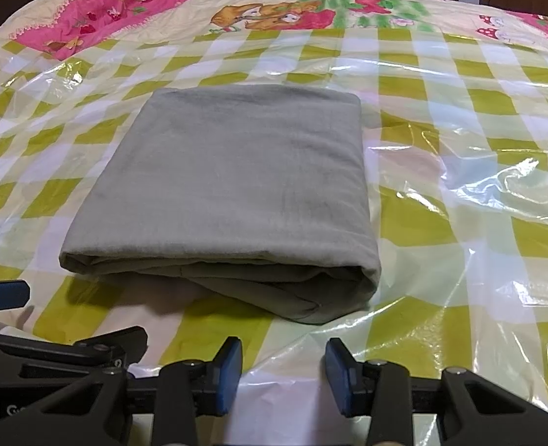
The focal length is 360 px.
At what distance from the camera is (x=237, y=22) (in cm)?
70.3

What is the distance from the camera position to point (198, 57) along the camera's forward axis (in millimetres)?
546

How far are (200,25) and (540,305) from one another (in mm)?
870

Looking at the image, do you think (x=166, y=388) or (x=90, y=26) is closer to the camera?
(x=166, y=388)

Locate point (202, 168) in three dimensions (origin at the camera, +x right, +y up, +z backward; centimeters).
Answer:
(-5.3, 4.0, -26.3)

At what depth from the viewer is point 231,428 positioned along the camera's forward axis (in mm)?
139

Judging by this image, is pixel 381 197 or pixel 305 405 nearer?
pixel 305 405

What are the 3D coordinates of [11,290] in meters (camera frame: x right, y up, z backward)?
(-0.169, -0.039, -0.187)

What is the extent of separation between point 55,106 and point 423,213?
0.58 meters

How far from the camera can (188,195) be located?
239mm

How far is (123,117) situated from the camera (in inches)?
15.66

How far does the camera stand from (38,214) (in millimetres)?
298

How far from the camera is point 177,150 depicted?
279 millimetres

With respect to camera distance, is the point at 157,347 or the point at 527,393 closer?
the point at 527,393

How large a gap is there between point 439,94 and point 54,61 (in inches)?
30.62

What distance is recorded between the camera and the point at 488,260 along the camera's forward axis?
0.667ft

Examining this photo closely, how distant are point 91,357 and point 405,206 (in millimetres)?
220

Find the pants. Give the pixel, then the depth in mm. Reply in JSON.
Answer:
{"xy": [233, 189], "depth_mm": 244}
